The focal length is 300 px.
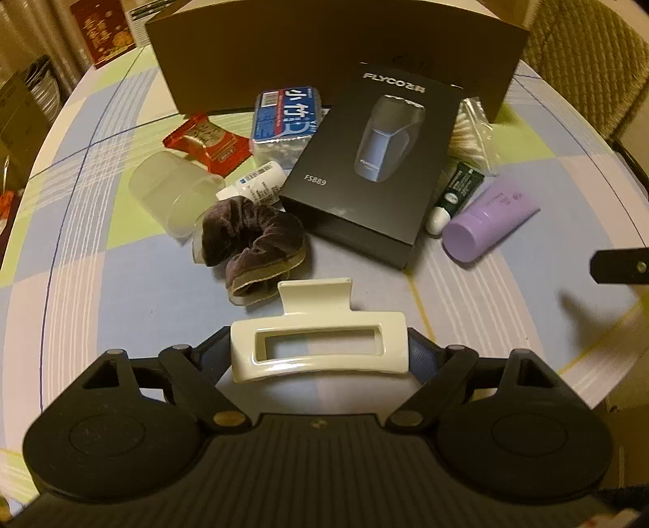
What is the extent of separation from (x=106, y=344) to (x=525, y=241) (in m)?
0.317

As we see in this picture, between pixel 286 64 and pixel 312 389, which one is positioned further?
pixel 286 64

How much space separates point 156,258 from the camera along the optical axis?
0.200 meters

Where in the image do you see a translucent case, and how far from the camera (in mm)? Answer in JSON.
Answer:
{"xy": [170, 191], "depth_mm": 192}

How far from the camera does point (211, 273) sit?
19.2cm

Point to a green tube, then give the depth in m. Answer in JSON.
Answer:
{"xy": [458, 187], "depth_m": 0.203}

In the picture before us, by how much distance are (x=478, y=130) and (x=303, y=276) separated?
0.195 metres

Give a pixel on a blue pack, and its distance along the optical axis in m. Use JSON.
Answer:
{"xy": [288, 114], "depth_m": 0.221}

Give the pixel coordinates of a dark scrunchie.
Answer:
[252, 240]

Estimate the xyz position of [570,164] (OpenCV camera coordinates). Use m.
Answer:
(0.280, -0.105, 0.237)

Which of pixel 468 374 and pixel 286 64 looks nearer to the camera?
pixel 468 374

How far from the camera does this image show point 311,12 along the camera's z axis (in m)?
0.178

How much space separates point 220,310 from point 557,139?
0.388 meters

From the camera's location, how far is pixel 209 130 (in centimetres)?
22.2

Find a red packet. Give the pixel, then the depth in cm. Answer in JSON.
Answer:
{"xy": [203, 142], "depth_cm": 21.7}

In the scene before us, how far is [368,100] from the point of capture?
17.5 centimetres

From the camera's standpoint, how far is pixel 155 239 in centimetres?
20.7

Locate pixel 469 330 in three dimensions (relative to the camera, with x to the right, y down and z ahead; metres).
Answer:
(0.092, 0.043, 0.165)

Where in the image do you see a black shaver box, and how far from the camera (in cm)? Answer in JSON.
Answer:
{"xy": [373, 163], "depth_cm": 16.0}

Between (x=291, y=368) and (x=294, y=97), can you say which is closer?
(x=291, y=368)

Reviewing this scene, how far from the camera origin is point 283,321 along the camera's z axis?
13.8 cm

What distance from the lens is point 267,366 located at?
0.413ft

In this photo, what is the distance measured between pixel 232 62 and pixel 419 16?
164mm
